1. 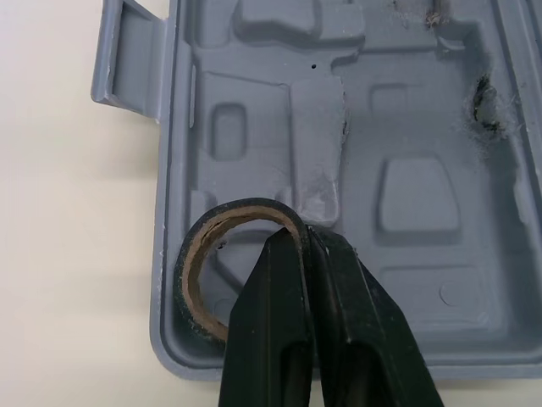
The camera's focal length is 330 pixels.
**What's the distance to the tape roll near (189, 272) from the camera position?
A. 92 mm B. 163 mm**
A.

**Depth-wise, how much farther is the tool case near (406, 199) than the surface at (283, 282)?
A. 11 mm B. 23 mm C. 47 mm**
C.

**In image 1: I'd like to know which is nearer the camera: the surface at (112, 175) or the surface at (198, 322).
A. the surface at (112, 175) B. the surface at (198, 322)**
B.

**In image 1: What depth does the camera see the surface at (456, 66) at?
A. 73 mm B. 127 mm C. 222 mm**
B.

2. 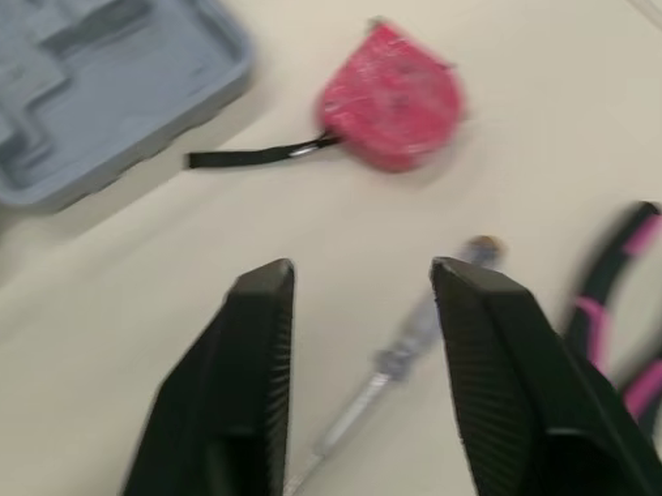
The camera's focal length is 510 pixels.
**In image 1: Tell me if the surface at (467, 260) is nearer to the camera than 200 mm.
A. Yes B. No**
A.

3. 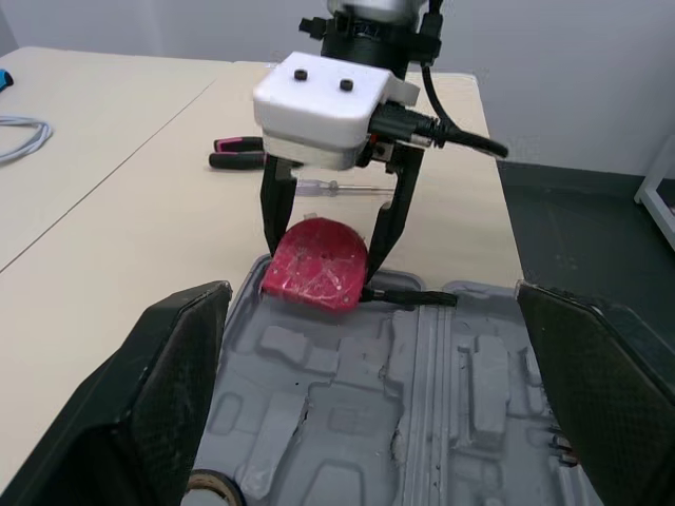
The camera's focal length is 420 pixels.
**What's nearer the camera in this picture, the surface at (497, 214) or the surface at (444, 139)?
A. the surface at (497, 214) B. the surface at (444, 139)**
B.

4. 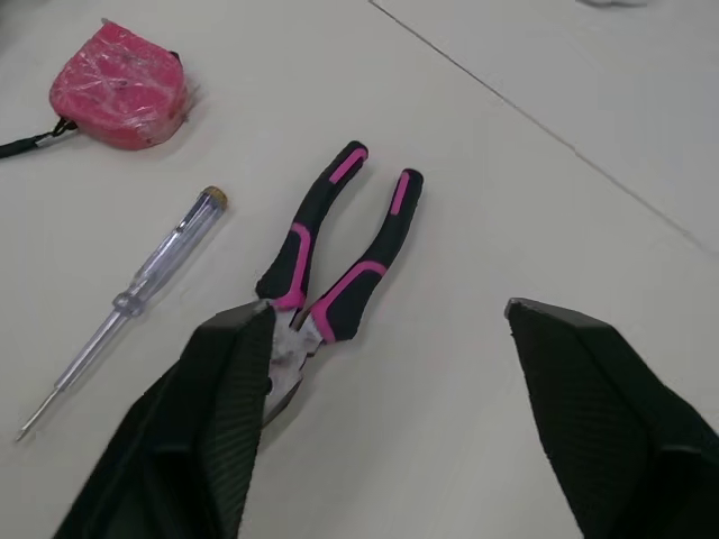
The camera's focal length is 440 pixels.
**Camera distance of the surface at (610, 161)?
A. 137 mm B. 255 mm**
B.

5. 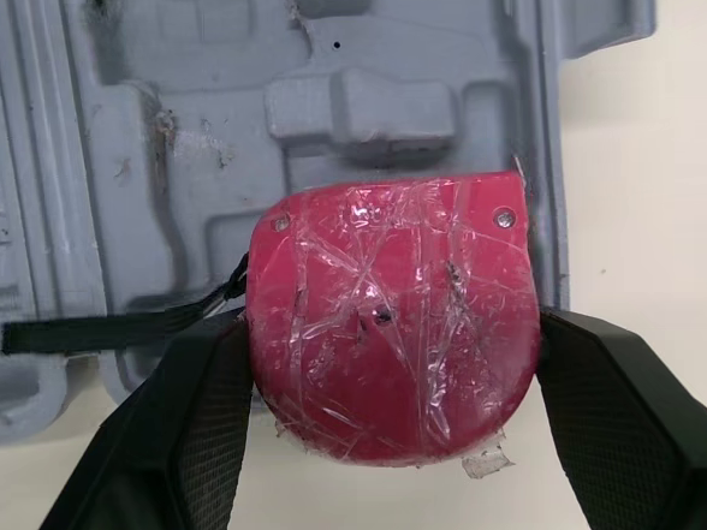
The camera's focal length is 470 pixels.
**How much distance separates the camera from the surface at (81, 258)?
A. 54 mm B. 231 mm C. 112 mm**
C.

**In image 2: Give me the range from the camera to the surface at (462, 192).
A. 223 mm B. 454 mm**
A.

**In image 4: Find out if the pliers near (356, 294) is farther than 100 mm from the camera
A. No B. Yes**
B.

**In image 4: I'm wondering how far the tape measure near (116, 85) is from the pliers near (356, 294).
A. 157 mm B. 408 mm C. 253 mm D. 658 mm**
A.

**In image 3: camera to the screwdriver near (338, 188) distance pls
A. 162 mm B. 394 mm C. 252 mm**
B.

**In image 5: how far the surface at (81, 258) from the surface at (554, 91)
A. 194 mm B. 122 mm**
B.

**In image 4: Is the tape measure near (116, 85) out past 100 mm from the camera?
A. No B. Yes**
B.

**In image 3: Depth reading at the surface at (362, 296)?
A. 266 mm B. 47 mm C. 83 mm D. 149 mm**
A.

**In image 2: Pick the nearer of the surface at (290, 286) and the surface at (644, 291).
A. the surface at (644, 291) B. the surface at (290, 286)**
B.

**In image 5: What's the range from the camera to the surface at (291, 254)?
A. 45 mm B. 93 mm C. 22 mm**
B.

